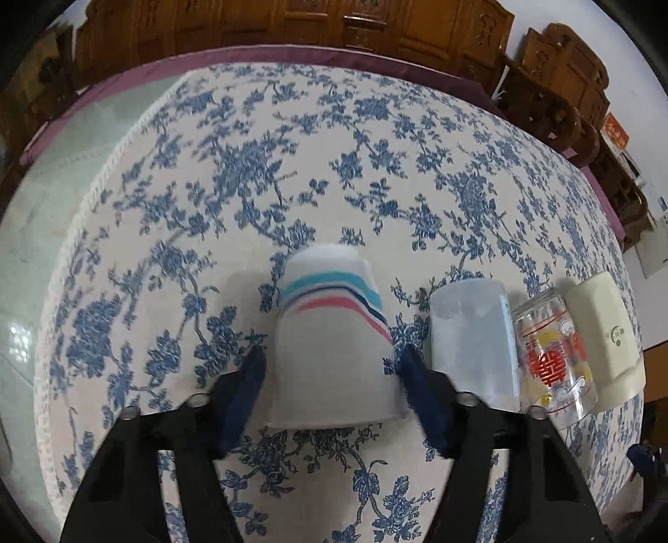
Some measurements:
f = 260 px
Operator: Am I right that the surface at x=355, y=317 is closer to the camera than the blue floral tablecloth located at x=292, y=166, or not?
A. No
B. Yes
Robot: B. Yes
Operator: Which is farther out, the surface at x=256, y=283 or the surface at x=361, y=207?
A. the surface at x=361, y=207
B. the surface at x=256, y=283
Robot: A. the surface at x=361, y=207
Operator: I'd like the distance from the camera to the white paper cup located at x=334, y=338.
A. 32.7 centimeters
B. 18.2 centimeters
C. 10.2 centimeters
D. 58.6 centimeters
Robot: C. 10.2 centimeters
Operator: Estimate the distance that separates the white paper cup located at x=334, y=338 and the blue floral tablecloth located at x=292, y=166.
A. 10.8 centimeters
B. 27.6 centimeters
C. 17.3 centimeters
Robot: C. 17.3 centimeters
